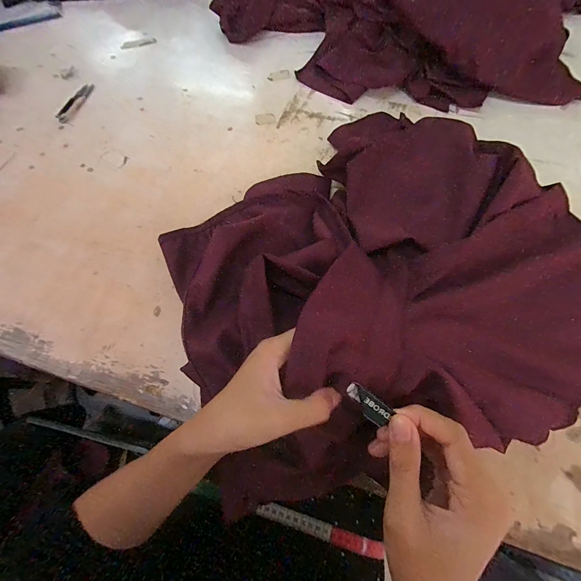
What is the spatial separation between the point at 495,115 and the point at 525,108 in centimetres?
5.3

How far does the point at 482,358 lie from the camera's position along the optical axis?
0.799ft

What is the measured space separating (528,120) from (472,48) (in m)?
0.142

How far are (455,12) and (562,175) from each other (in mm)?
296

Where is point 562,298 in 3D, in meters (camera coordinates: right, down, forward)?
(0.260, 0.008, 0.281)

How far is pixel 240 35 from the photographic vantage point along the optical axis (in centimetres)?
58.6

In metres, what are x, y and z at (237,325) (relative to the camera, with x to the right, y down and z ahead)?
(-0.047, 0.031, 0.261)

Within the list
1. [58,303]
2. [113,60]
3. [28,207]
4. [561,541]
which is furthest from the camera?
[113,60]

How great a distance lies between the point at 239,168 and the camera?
43.9cm

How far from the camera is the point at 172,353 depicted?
317 millimetres

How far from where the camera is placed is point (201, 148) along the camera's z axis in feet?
1.514

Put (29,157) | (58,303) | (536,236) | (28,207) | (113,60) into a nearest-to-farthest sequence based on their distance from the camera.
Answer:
1. (536,236)
2. (58,303)
3. (28,207)
4. (29,157)
5. (113,60)

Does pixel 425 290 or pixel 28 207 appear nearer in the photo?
pixel 425 290

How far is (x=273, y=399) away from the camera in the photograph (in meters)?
0.196

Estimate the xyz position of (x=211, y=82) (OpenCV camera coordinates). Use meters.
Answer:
(-0.145, -0.383, 0.541)

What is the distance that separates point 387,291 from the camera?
278 millimetres

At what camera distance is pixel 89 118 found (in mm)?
496

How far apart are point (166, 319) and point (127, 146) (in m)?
0.308

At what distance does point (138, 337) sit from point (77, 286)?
11.8 cm

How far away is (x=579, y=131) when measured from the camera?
0.451m

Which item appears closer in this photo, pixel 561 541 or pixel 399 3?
pixel 561 541

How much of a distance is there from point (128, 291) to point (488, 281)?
15.49 inches

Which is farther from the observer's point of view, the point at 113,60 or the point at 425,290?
the point at 113,60
